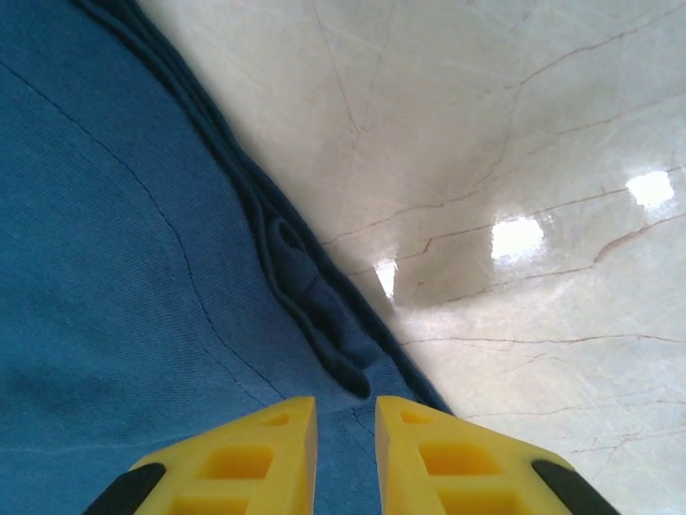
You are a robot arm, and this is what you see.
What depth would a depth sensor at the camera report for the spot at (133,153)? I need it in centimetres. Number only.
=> 8.6
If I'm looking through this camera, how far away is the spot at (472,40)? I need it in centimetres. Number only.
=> 7.0
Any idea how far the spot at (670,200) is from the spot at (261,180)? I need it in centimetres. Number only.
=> 8.0
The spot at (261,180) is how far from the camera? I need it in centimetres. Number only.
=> 9.0
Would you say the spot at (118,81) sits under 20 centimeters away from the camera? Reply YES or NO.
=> YES
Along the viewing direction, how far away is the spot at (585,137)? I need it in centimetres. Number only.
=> 7.5
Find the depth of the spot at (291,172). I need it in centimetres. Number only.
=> 8.9
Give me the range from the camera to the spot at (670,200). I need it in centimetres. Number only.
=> 7.8
